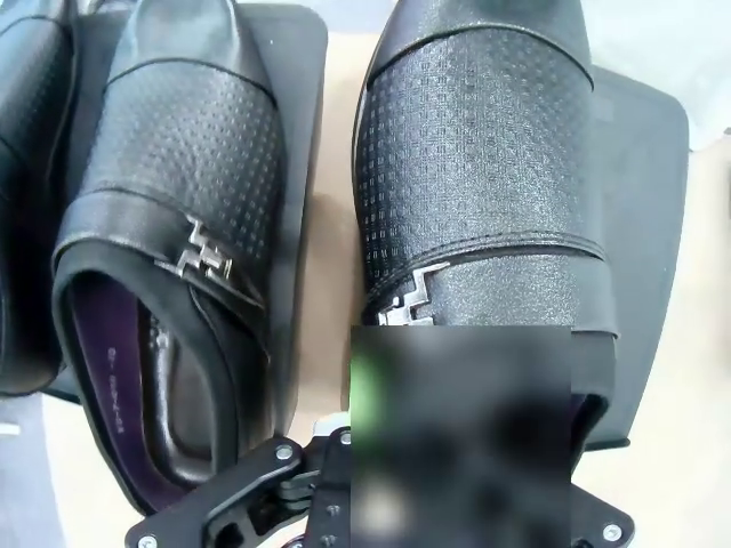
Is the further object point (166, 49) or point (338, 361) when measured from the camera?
point (338, 361)

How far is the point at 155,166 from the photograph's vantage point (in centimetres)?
14.0

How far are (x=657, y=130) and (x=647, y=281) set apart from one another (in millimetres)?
99

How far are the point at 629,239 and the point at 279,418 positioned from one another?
0.24 m

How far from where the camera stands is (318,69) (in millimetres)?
194

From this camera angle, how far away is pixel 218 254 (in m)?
0.14

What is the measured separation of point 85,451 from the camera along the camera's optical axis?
0.28 meters

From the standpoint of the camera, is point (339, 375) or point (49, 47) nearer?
point (49, 47)

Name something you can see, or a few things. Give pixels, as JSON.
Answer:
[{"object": "shoe", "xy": [480, 184]}]

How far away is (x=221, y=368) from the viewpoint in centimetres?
14.0

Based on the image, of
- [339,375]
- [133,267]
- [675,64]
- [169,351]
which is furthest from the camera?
[675,64]

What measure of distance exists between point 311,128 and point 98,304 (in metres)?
0.13

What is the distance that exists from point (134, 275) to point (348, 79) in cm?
24.9

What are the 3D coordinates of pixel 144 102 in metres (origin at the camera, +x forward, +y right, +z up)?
(0.150, -0.096, 0.076)

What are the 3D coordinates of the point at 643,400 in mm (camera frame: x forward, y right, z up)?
(315, 264, -116)

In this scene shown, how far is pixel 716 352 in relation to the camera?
0.33 metres

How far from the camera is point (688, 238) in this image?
0.33 m

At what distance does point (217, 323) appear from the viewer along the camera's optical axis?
14.1 cm
